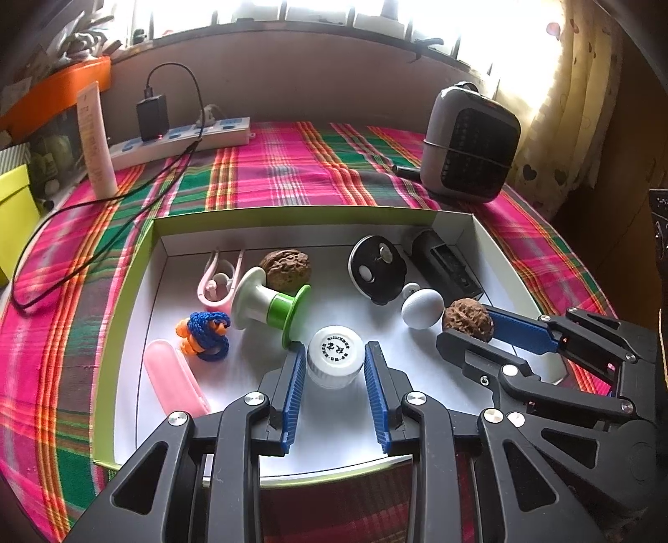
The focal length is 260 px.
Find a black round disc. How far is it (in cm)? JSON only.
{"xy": [378, 270], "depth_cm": 14.9}
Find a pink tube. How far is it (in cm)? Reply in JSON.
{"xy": [175, 386], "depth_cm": 8.5}
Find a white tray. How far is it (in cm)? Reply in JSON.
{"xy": [493, 247], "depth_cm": 16.4}
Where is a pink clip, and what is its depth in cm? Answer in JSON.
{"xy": [219, 278], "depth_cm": 13.5}
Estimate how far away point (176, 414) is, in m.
0.065
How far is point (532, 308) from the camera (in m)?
0.132
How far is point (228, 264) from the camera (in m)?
0.143
